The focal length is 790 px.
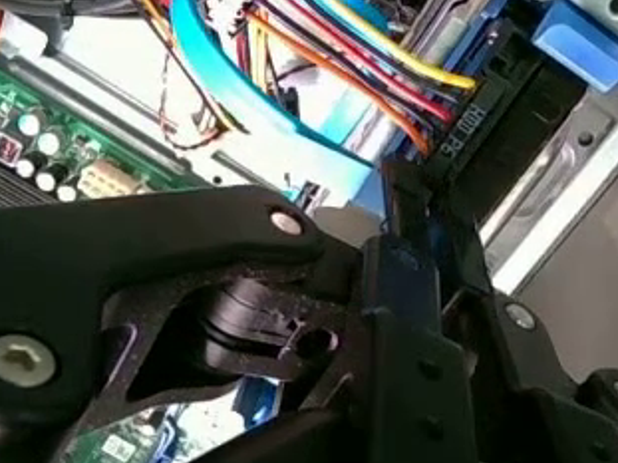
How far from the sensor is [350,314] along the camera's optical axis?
0.109 m

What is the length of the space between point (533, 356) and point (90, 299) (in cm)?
6.7

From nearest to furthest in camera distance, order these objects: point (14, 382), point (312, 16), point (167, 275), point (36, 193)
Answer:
point (14, 382), point (167, 275), point (312, 16), point (36, 193)

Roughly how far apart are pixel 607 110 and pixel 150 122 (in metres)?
0.206

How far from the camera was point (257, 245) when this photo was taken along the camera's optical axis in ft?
0.350

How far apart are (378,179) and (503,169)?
0.025 meters

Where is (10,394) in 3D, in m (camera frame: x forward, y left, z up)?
(0.069, 0.026, -0.014)

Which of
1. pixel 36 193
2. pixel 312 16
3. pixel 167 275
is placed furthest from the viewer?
pixel 36 193

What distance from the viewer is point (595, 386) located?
118mm

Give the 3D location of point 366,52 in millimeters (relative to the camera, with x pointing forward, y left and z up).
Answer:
(149, -11, 33)

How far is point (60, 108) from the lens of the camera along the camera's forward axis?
0.315 meters

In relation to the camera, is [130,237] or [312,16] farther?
[312,16]

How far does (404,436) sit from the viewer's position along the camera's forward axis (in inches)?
3.17

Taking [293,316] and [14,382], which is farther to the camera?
[293,316]

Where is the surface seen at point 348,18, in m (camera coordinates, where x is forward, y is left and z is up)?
(0.145, -0.007, 0.039)

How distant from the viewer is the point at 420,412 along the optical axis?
8.5cm

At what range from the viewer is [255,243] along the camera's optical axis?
0.351 feet

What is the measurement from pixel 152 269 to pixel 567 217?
0.097 m

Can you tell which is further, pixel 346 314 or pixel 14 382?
pixel 346 314

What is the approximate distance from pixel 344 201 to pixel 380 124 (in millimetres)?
18

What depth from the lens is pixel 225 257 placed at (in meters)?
0.103

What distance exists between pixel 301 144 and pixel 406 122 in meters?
0.021

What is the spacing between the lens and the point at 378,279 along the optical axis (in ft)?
0.369
